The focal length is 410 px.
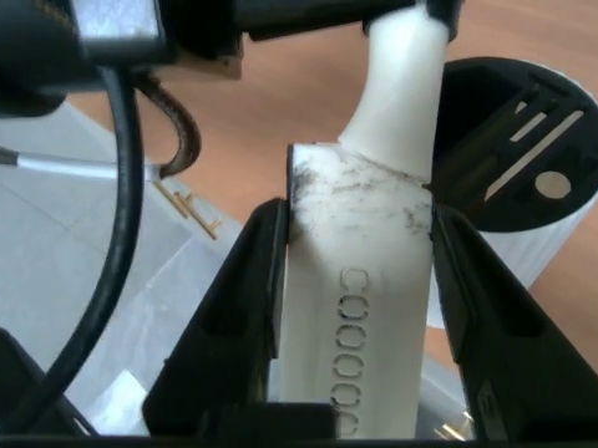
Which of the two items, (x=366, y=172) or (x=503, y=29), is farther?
(x=503, y=29)

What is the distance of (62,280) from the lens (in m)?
1.164

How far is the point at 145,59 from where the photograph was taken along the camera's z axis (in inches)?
5.14

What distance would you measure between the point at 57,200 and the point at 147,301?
475 millimetres

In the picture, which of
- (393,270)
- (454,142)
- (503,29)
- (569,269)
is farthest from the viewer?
(503,29)

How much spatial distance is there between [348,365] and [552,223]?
0.154m

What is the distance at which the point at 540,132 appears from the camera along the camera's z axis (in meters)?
0.239

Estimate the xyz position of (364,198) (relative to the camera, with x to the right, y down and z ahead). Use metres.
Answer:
(0.021, -0.008, 0.132)

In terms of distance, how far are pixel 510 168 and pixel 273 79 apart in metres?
0.453

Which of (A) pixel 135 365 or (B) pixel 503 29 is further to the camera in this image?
(A) pixel 135 365

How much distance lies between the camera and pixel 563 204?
21.5 centimetres

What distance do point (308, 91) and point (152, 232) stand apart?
885mm

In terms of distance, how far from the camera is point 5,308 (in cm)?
108.2

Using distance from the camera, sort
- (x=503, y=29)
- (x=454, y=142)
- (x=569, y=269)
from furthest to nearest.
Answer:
(x=503, y=29), (x=569, y=269), (x=454, y=142)

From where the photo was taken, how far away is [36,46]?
0.484 feet

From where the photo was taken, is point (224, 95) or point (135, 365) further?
point (135, 365)

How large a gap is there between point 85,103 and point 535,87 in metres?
0.649

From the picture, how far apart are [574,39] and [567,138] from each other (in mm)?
428

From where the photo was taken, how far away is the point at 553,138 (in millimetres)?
234

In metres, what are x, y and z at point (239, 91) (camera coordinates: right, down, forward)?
(-0.088, -0.198, 0.617)

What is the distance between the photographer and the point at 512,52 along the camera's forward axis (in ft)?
1.761

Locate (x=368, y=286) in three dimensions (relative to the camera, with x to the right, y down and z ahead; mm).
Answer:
(22, 20, 130)

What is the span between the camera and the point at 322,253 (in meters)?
0.132
